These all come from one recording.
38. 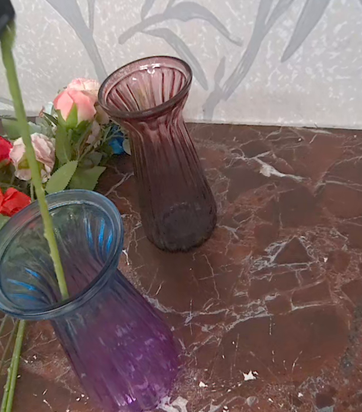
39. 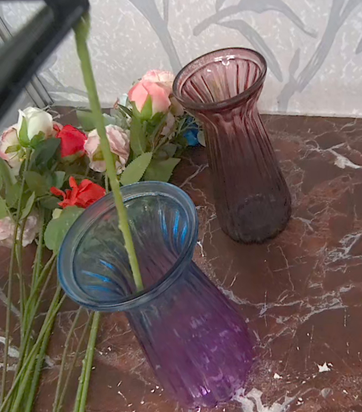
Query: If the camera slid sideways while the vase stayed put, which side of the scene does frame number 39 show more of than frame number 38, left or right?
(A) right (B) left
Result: (B)
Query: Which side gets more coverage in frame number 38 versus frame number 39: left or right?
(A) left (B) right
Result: (B)
